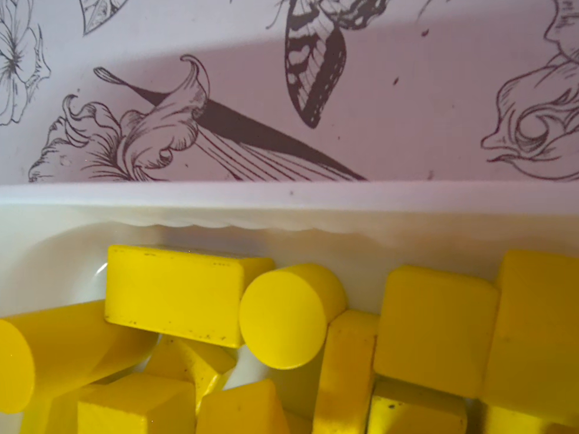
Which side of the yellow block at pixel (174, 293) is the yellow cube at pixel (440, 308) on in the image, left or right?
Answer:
Right.
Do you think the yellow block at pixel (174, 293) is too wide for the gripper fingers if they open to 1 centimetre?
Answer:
Yes.
